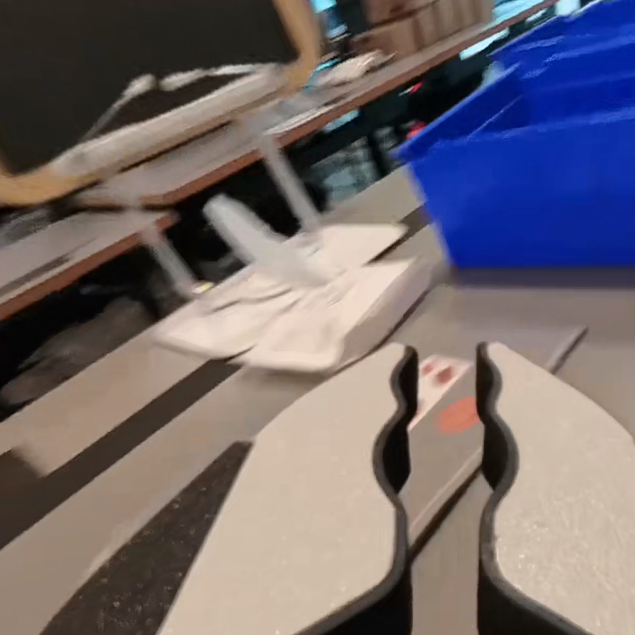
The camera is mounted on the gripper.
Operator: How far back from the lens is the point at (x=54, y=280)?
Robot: 161.3 centimetres
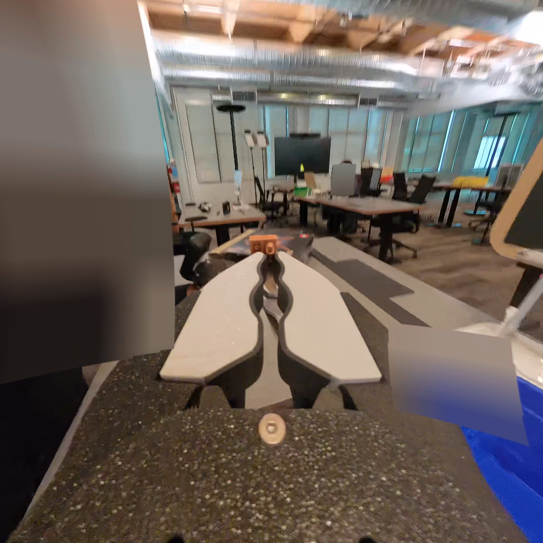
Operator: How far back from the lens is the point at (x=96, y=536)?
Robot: 3.6 centimetres
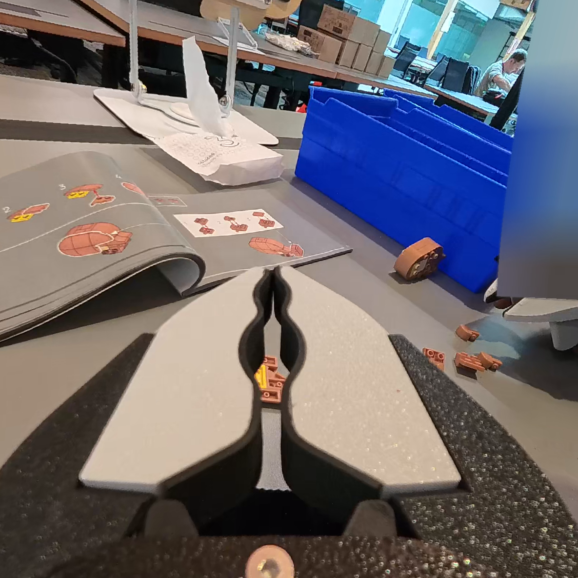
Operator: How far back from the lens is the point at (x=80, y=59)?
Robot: 147.9 centimetres
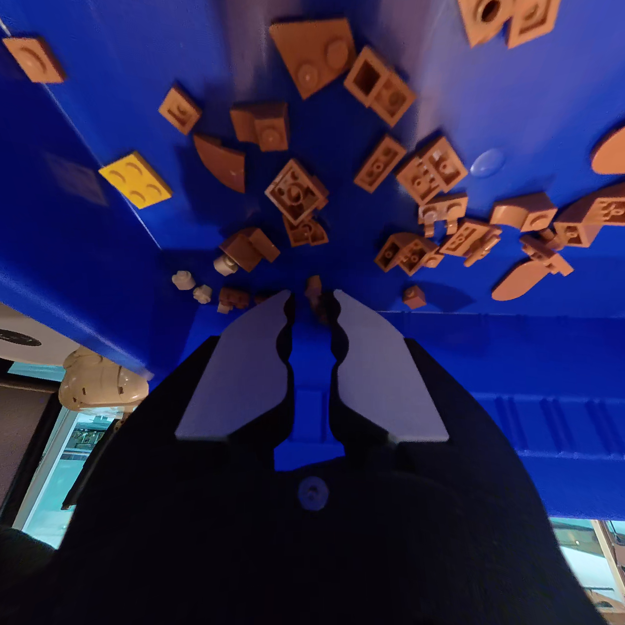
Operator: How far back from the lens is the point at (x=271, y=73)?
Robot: 6.8 centimetres
